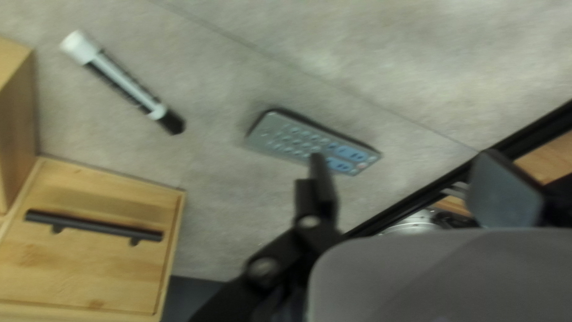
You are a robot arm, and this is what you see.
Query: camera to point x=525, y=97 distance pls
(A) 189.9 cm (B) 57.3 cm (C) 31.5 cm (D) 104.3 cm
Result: C
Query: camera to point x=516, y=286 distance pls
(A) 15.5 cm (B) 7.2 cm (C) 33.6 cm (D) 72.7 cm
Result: B
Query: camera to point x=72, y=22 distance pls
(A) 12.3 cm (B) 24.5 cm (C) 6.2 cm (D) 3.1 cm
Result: B
